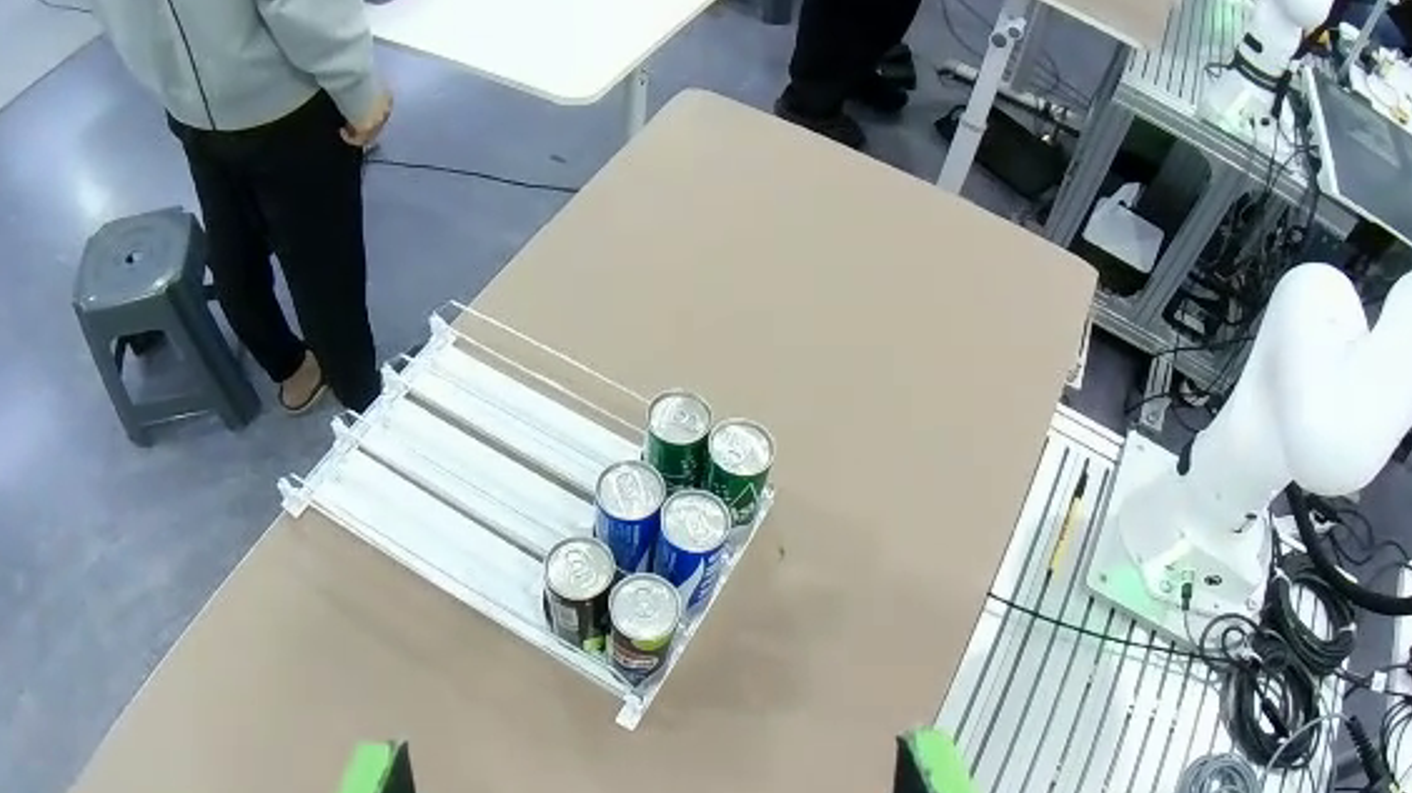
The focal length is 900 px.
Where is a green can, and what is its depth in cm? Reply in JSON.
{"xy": [739, 446], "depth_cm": 68.5}
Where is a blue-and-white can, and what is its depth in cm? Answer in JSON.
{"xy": [694, 521], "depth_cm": 65.0}
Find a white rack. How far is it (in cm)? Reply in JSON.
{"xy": [466, 471], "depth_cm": 81.4}
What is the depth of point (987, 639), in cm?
91.2
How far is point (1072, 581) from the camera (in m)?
0.958
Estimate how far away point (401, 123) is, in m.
2.363
